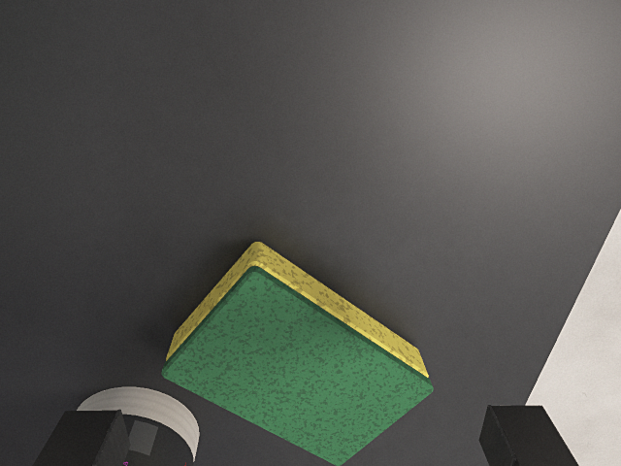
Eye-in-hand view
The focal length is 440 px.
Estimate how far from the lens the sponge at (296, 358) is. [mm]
around 164 mm

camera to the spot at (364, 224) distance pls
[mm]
around 168 mm

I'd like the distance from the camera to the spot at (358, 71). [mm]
around 143 mm

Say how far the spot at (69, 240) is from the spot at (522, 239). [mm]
around 174 mm

